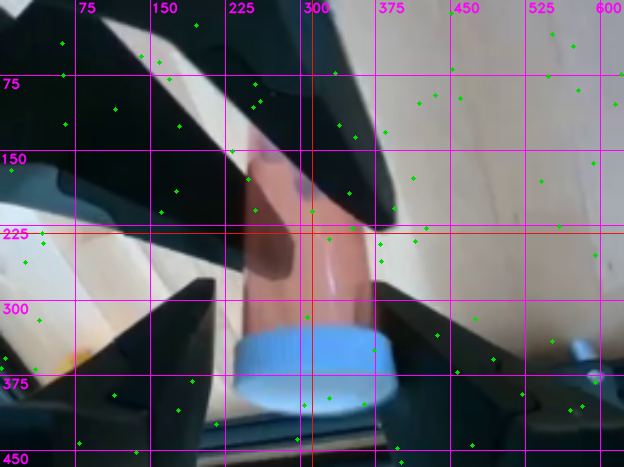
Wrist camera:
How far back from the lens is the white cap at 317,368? Roughly 3.2 in.
